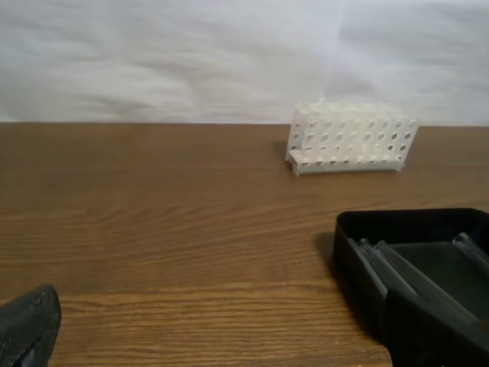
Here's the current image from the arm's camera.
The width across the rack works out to 0.10 meters.
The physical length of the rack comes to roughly 0.18 meters.
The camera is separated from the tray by 0.29 meters.
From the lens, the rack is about 0.46 meters away.
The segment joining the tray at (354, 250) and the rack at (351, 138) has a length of 0.22 meters.
